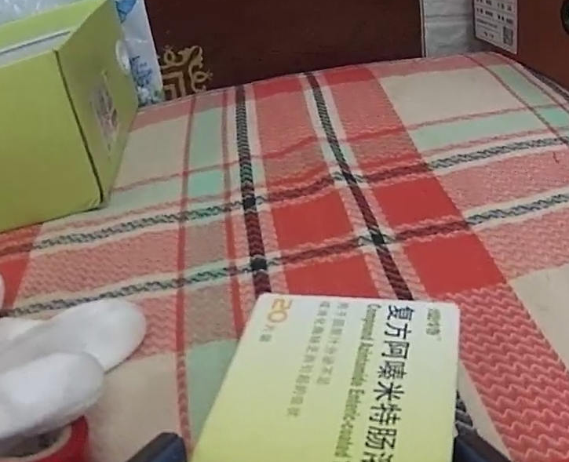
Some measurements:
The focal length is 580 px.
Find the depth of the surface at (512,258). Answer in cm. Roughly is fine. 22 centimetres
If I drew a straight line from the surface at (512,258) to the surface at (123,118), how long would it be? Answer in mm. 256 millimetres
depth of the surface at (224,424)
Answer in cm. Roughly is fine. 13 centimetres
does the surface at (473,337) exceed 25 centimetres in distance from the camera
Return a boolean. False
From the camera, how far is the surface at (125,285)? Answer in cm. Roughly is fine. 24 centimetres
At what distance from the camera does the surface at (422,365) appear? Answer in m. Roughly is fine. 0.14 metres
